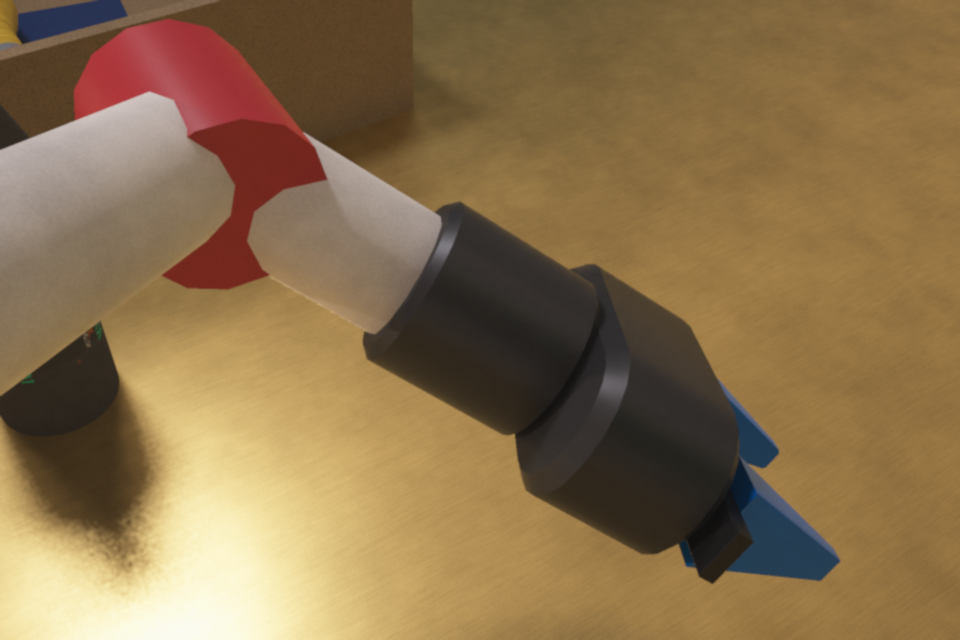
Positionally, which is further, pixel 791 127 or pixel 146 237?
pixel 791 127

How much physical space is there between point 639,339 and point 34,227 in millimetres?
172

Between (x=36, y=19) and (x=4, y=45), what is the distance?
13.1 cm

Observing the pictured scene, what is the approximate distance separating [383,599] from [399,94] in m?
0.39

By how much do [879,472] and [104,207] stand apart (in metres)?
0.41

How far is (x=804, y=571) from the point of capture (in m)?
0.30

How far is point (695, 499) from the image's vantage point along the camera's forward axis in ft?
0.88

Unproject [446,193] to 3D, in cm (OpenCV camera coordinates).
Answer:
(-2.2, -8.4, 63.5)

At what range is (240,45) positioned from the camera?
587mm

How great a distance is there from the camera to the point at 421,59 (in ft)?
2.49

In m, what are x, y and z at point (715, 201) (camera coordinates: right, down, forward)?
(0.158, -0.079, 0.640)

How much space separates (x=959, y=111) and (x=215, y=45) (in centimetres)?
64.4

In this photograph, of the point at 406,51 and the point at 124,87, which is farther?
the point at 406,51

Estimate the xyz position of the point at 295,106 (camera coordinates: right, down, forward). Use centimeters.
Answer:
(-12.4, -14.3, 64.0)

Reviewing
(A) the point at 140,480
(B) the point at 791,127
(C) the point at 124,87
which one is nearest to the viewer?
(C) the point at 124,87

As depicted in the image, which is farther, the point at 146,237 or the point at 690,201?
the point at 690,201

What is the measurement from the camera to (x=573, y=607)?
1.385 feet

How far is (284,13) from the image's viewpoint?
59.3 cm

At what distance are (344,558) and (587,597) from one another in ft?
0.36

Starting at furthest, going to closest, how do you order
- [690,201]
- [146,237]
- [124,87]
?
[690,201] → [124,87] → [146,237]

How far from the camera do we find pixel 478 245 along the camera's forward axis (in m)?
0.28

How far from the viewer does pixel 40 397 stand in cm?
45.9

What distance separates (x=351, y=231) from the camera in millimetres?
268
